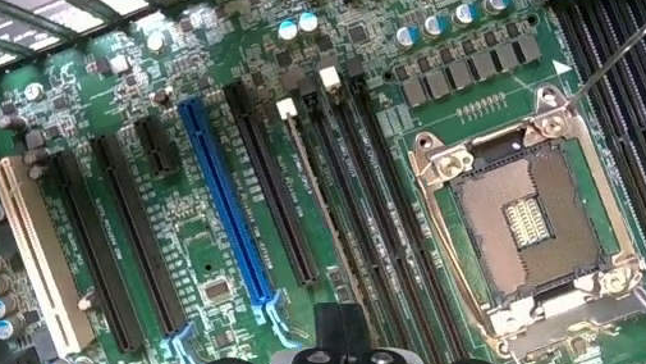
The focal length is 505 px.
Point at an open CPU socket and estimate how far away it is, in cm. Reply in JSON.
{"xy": [526, 222], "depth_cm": 21.6}
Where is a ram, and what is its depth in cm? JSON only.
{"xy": [315, 190], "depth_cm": 21.5}
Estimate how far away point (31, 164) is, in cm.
21.2
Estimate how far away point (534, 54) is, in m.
0.209
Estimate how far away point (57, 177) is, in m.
0.212
